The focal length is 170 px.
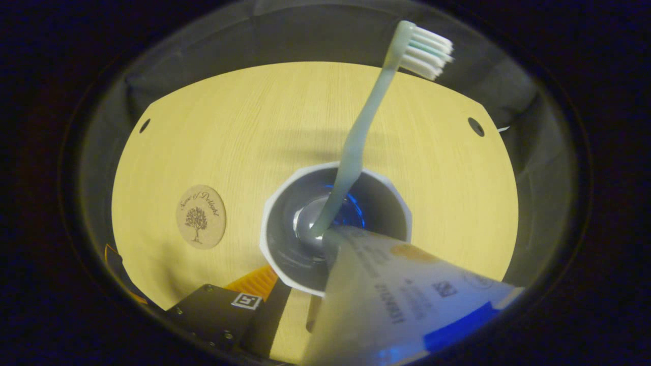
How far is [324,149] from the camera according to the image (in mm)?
185

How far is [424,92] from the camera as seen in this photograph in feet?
0.737

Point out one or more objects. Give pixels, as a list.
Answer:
- cup (397, 204)
- toothpaste (407, 300)
- toothbrush (356, 138)

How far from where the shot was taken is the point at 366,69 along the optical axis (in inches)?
9.32

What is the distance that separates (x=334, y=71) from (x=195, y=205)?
33.4 cm

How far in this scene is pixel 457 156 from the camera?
0.618 ft

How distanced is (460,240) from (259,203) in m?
0.269

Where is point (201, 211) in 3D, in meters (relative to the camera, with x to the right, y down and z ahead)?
(-0.154, 0.033, 0.155)

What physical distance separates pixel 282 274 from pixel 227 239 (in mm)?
132

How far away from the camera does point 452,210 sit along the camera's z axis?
168mm

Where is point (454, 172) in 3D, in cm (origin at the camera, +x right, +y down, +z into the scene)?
(18.6, -2.6, 18.2)

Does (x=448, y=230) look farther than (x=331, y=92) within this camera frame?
No

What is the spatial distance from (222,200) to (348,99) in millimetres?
232

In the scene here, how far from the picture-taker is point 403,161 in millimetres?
183

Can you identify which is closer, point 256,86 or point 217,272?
point 217,272

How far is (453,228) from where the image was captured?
16.3 cm

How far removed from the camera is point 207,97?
20.8 centimetres
